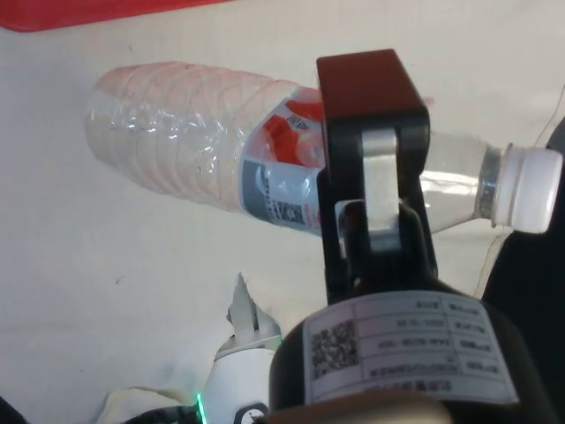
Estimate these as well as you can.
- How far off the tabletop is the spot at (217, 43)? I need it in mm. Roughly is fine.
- 0 millimetres
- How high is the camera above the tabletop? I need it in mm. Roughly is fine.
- 430 millimetres
